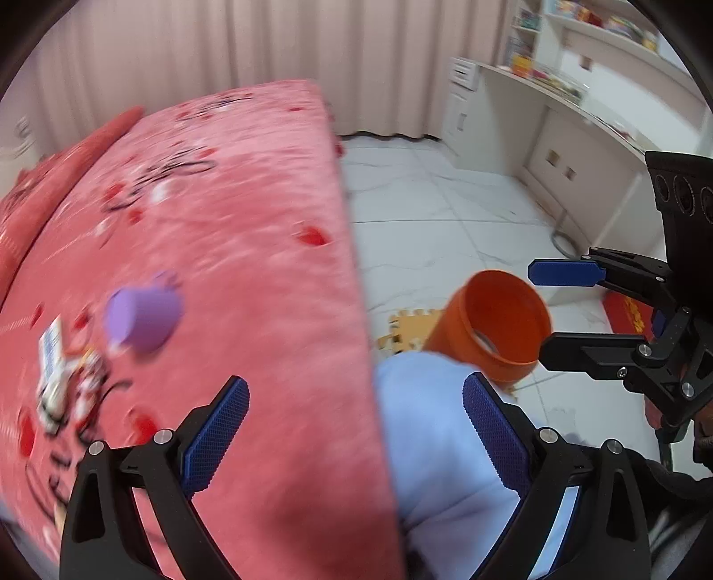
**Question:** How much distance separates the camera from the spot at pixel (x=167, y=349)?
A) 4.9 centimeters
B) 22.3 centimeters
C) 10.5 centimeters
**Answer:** B)

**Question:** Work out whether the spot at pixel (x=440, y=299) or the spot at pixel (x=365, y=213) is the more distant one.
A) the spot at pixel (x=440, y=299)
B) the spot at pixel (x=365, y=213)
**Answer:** B)

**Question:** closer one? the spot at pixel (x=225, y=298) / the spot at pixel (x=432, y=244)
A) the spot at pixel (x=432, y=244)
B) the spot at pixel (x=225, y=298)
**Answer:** B)

